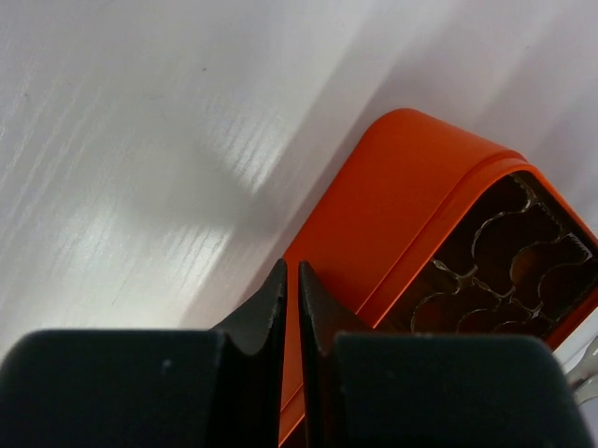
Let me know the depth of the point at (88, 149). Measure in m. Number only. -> 0.113
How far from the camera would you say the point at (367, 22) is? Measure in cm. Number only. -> 13.1
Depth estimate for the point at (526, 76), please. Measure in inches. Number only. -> 7.0
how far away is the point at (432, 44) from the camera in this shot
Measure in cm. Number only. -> 14.7
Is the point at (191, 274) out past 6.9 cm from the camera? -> Yes.
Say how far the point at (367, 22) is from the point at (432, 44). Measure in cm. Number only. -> 3.3
